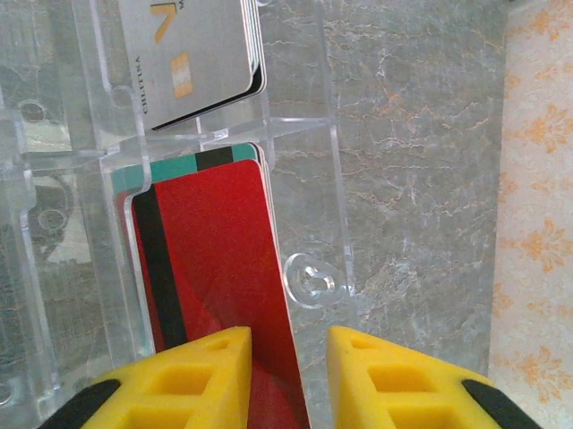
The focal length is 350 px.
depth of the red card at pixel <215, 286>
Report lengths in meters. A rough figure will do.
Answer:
0.09
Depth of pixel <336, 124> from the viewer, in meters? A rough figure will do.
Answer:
0.24
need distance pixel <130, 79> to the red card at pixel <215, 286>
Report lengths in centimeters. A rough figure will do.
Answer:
12
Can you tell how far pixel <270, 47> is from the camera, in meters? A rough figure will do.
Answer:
0.21
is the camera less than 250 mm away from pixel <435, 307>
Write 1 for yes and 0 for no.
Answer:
0
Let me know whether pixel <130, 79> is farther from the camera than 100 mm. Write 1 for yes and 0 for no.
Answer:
1
